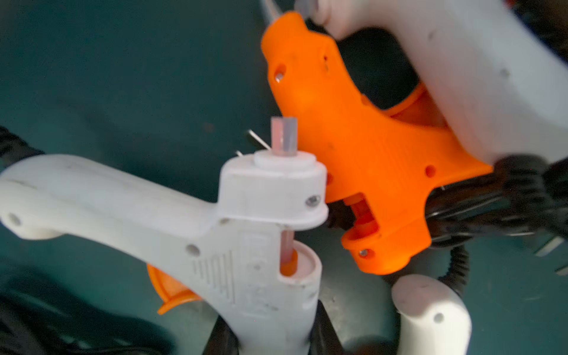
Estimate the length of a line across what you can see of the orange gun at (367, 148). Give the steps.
True span ≈ 8.5 cm
Opposite edges: (266, 29), (424, 216)
Span in pixels = √((424 - 266)² + (216 - 29)²) = 245 px
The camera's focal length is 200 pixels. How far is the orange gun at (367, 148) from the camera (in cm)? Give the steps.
Distance = focal length × true span / span in pixels = 200 × 8.5 / 245 = 6.9 cm
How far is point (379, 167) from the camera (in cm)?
6.9
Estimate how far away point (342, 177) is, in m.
0.071
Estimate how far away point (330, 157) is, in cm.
7.0
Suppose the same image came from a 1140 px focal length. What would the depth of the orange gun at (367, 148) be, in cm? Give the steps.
Distance = focal length × true span / span in pixels = 1140 × 8.5 / 245 = 39.6 cm
